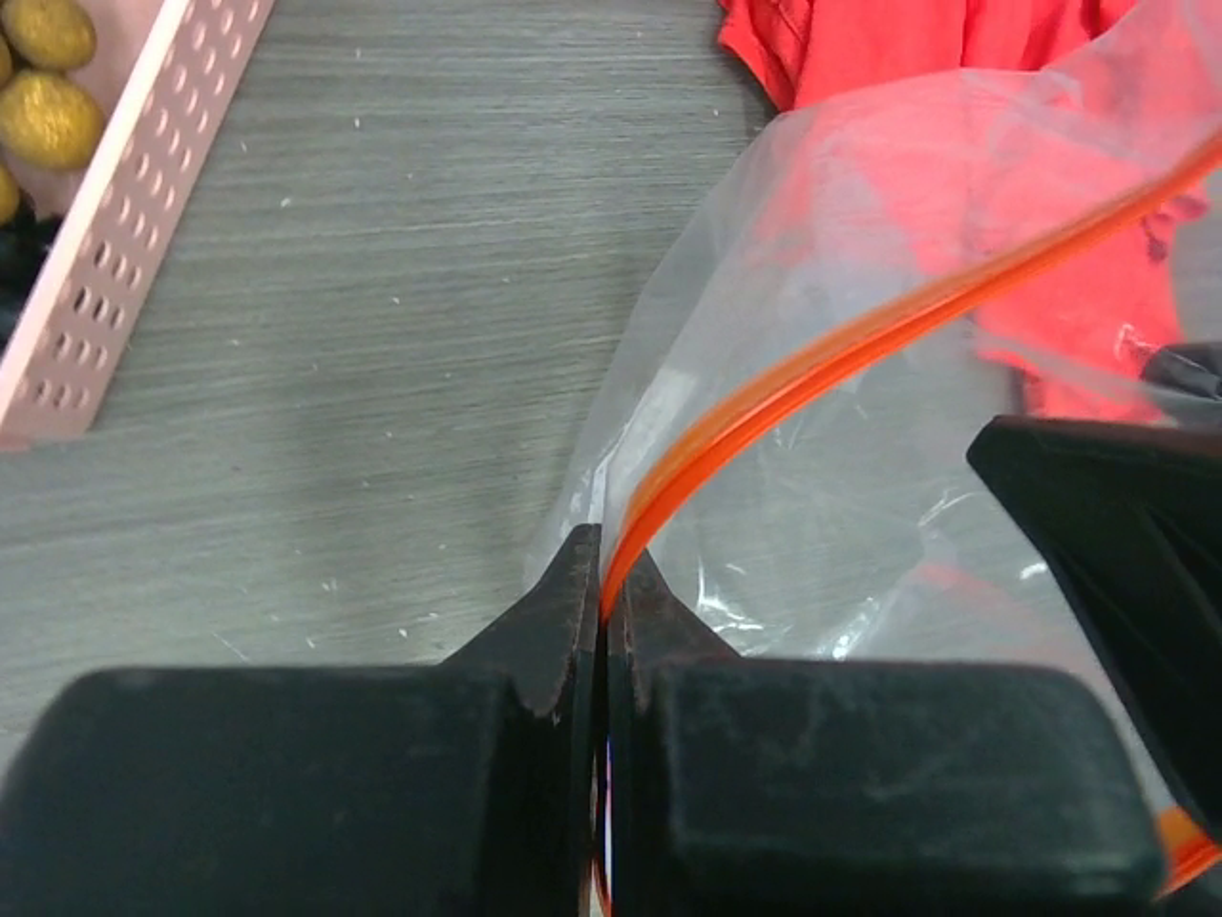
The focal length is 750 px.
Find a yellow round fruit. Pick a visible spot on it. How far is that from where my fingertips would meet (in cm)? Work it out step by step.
Where the fingertips would meet: pixel (600, 547), depth ≈ 14.9 cm
Yellow round fruit: pixel (52, 123), depth ≈ 21.1 cm
Ahead = object depth − fingertip depth = 21.1 − 14.9 = 6.2 cm
Right of the fingertips ≈ -15.8 cm
Down from the fingertips ≈ -11.4 cm
Total distance = √(ahead² + right² + down²) = √(6.2² + (-15.8)² + (-11.4)²) = 20.4 cm
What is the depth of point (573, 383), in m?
0.313
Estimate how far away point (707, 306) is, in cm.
33.0
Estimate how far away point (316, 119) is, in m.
0.287
